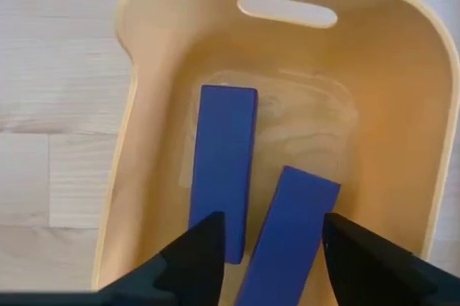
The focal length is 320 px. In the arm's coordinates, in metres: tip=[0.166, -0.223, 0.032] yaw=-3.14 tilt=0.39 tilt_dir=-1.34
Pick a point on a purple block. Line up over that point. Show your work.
Purple block: pixel (281, 250)
Spot straight below the gripper: (274, 218)
Gap right in the image ≈ 0.004 m
Gap up in the image ≈ -0.014 m
Image right, in the arm's axes = (cos(yaw), sin(yaw)) = (cos(-3.14), sin(-3.14)) = (-1.000, -0.002)
Image up, in the arm's axes = (-sin(yaw), cos(yaw)) = (0.002, -1.000)
Move = gap right × image right + gap up × image up = 0.004 × (-1.000, -0.002) + (-0.014) × (0.002, -1.000) = (-0.004, 0.014) m
Target = tip + move = (0.166, -0.223) + (-0.004, 0.014) = (0.162, -0.209) m
Length of the move = √((-0.004)² + 0.014²) = 0.015 m
Already lined up (within 0.02 m)? 0.015 < 0.02, so yes
